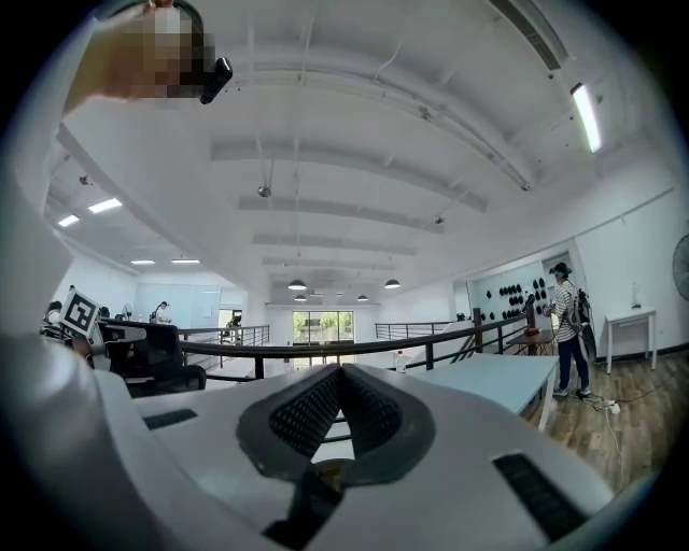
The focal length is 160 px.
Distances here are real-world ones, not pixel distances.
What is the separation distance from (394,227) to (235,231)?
414.9 cm

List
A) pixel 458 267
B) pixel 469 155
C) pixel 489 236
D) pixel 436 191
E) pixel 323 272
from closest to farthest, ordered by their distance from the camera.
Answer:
pixel 469 155 < pixel 436 191 < pixel 489 236 < pixel 458 267 < pixel 323 272

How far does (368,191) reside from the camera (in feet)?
10.231

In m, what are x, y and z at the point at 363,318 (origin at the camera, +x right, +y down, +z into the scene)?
(0.825, 1.721, 7.072)

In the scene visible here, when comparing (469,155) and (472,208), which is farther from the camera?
(472,208)

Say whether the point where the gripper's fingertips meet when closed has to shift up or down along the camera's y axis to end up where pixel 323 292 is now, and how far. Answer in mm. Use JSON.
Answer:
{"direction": "down", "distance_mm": 503}

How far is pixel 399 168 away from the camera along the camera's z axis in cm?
249.5

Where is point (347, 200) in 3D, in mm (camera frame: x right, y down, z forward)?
(55, -1752, 3415)

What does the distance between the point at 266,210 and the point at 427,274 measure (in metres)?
5.127

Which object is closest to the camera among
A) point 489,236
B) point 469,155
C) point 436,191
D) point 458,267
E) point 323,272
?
point 469,155

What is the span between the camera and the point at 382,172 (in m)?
2.445

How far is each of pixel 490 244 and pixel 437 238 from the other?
173.7cm

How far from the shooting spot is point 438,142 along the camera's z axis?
6.127ft

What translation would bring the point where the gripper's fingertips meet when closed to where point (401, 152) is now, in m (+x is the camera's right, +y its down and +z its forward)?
(0.917, -2.109, 2.056)

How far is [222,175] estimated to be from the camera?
87.95 inches

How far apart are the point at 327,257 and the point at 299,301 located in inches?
97.59

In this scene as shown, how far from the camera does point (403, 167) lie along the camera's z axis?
8.088 ft

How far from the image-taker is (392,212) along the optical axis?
3.831m

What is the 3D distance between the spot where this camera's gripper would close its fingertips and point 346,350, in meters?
1.105

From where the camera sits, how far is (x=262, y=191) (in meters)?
1.869

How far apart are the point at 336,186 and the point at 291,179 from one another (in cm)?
88.9

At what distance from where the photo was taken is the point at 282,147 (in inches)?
80.06

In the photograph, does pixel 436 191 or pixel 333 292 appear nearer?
pixel 436 191

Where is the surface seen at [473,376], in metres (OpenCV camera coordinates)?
(0.865, 0.653, 0.830)

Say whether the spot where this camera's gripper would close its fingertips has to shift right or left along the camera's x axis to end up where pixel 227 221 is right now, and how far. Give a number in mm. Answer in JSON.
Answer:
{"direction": "left", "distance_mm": 2548}

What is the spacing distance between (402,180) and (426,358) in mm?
2782
